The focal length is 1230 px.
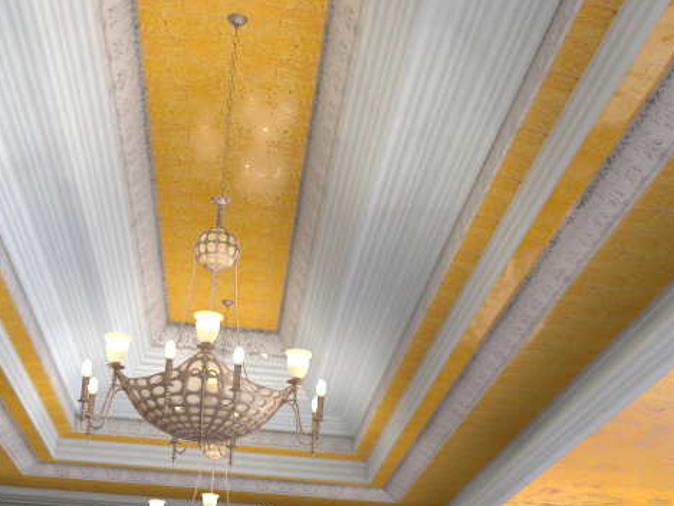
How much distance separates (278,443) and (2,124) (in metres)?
5.25

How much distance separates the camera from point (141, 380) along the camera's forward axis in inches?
206

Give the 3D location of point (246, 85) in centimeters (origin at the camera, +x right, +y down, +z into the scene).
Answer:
(-47, -85, 671)

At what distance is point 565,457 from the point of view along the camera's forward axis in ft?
22.4

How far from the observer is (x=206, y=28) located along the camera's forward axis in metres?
6.23

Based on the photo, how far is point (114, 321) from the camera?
8.95 meters

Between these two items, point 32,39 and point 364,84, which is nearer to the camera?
point 32,39

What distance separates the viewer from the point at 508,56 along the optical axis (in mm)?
5159

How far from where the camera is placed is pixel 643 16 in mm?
4159

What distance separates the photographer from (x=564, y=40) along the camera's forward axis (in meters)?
4.61

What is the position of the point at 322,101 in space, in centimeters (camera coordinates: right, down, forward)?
(-7, -77, 665)

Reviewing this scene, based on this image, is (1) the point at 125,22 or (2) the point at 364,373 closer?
(1) the point at 125,22

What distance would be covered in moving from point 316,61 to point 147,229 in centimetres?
232

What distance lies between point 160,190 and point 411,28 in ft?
10.2

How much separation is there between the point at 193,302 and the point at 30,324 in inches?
73.5

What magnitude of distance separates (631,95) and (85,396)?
8.25ft

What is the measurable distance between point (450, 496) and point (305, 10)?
5817 millimetres

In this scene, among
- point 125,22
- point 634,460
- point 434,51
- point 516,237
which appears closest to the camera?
point 434,51

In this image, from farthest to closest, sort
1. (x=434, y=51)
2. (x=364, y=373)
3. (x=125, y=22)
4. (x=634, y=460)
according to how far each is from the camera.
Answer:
(x=364, y=373) → (x=634, y=460) → (x=125, y=22) → (x=434, y=51)

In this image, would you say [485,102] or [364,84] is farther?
[364,84]

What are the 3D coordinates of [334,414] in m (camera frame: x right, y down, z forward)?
(-0.03, 1.42, 10.75)

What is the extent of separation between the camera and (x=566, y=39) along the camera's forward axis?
4594mm

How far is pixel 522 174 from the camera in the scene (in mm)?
5533
